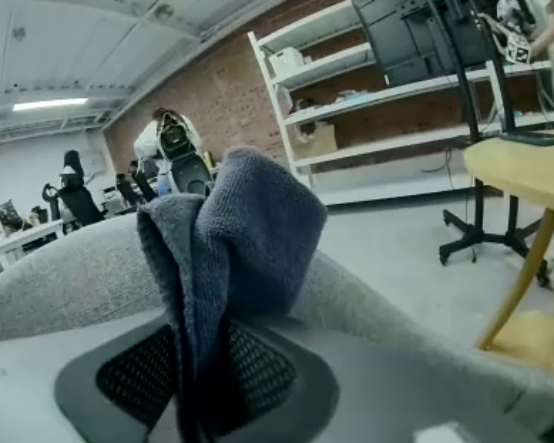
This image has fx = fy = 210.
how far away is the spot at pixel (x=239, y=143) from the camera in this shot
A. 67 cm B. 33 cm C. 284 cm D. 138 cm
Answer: C
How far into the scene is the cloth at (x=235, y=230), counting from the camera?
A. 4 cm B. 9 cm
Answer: B
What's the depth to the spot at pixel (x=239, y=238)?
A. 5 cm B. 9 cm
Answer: B
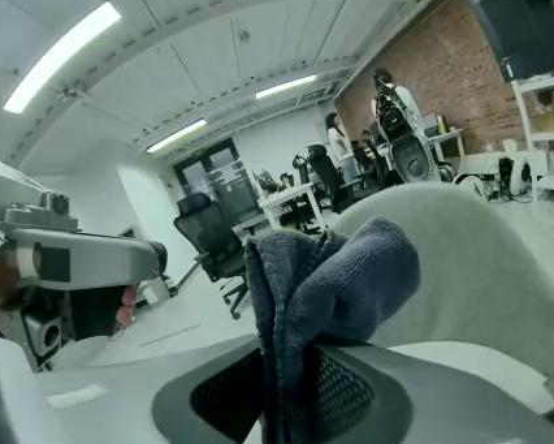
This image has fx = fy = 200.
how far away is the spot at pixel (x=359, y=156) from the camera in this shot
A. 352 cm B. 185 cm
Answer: A
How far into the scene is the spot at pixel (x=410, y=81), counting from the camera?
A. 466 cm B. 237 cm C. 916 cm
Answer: B
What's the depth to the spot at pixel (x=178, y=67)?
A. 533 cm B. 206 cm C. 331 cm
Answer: B
